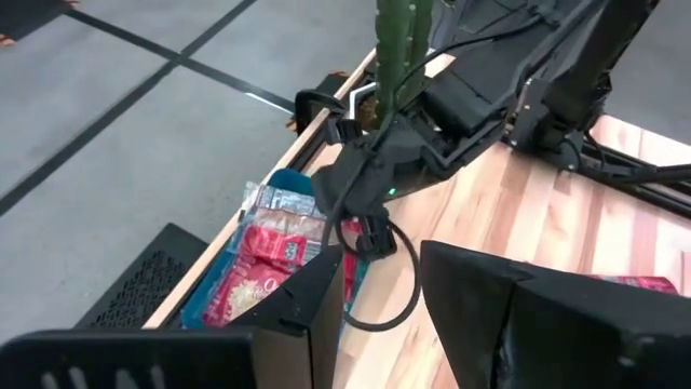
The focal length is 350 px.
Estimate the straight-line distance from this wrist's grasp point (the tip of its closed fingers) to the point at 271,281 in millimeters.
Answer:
376

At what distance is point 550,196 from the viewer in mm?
617

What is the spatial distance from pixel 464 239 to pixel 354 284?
20.8 cm

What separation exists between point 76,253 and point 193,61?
4.034ft

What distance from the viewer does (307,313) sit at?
0.07 meters

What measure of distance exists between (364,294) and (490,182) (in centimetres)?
31.2

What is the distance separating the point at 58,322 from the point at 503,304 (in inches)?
65.81

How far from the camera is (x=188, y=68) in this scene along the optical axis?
2039mm

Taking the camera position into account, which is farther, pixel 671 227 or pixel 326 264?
pixel 671 227

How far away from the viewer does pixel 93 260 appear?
4.535 feet

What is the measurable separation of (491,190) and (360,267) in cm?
29.6

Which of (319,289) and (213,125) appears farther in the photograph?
(213,125)

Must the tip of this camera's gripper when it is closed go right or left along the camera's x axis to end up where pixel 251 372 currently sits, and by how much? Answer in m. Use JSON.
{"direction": "left", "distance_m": 0.022}

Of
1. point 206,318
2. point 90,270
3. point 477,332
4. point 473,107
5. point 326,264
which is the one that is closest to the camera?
point 477,332

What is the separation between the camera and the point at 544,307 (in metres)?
0.06

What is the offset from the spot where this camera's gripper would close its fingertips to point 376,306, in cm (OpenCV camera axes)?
(3.0, 13.7, 39.4)

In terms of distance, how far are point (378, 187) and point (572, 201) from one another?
0.46 metres

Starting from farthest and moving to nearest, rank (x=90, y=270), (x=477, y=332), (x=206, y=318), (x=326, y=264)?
(x=90, y=270) → (x=206, y=318) → (x=326, y=264) → (x=477, y=332)

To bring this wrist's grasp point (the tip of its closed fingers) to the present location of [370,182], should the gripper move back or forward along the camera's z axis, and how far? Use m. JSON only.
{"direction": "forward", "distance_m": 0.236}

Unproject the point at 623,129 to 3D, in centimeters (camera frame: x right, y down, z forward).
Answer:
(55.3, -13.9, 69.5)

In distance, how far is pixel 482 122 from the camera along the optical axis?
1.033 feet

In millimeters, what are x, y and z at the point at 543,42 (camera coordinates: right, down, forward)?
(182, -145, 322)

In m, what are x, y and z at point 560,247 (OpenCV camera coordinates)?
(0.342, 0.080, 0.558)

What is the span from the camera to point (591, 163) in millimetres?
618

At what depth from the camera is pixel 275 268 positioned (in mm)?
466

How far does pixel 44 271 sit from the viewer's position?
1.35 meters

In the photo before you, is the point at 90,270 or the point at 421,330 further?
the point at 90,270
